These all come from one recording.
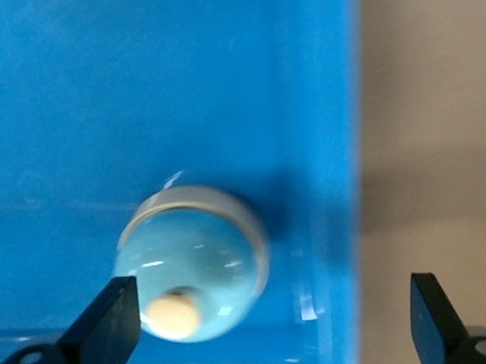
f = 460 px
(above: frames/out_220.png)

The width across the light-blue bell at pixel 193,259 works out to 5.9 cm.
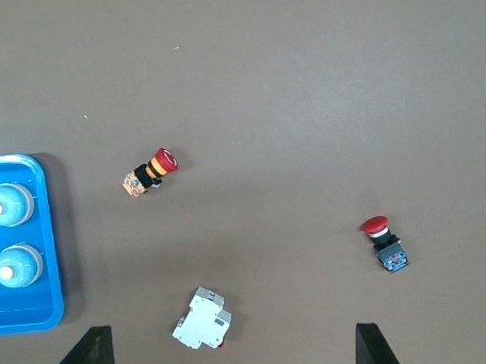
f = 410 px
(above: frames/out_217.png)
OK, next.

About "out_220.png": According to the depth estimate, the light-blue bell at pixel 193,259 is 17.2 cm from the camera.
